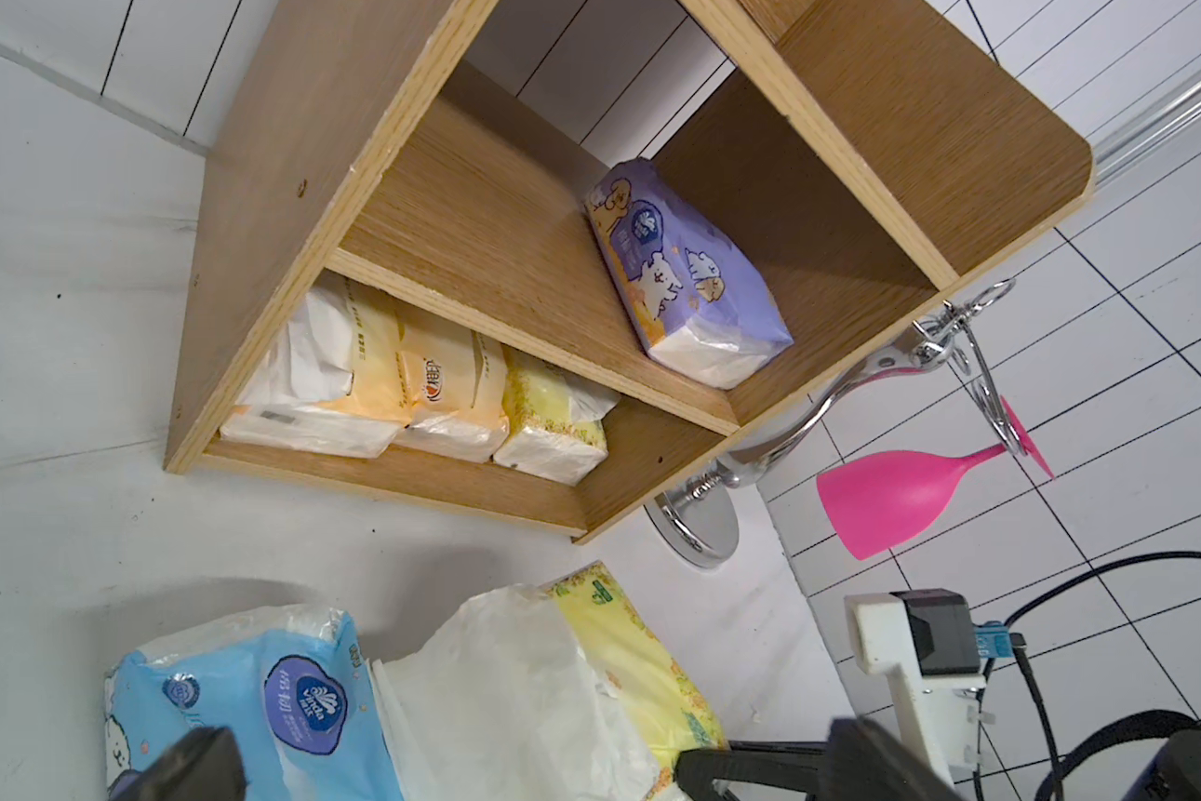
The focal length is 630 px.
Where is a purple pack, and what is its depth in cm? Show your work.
Location: (699, 302)
Edges: (602, 180), (750, 374)
Span in the image = √((750 - 602)² + (374 - 180)²) = 244 px
Physical span ≈ 15.7 cm
Depth = focal length · physical span / span in the image = 630 · 15.7 / 244 = 40.5 cm
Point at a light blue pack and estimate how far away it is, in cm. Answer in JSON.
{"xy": [264, 674], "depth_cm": 27.5}
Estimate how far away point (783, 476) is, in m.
0.900
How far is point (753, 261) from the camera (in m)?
0.451
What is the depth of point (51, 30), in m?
0.427
